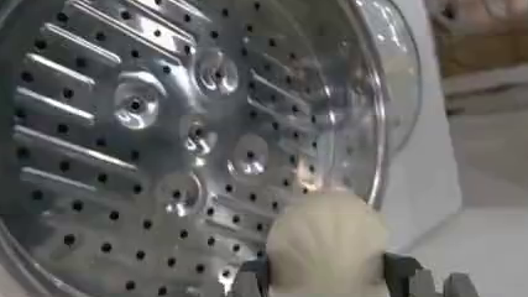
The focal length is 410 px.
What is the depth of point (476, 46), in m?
2.051
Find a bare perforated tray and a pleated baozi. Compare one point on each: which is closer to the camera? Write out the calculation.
Bare perforated tray: at (160, 124), depth ≈ 30.5 cm
Pleated baozi: at (325, 245), depth ≈ 19.3 cm
Depths: 19.3 < 30.5
Closer: pleated baozi
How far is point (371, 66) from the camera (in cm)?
34.3
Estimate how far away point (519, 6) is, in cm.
248.0
